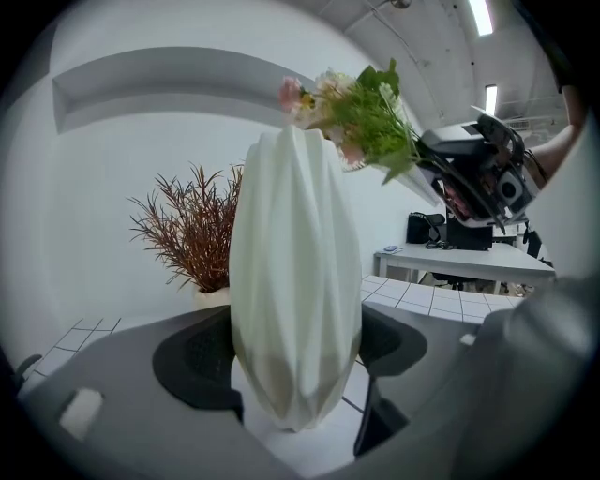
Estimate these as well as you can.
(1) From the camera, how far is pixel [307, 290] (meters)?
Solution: approximately 0.068 meters
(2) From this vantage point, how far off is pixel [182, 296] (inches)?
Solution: approximately 12.8 inches
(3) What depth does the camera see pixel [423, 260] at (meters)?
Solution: approximately 0.594 meters
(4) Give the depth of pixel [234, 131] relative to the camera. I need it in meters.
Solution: approximately 0.388 meters
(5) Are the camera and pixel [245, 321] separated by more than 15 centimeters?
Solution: no
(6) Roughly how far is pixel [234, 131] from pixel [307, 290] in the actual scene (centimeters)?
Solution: approximately 54.6 centimeters
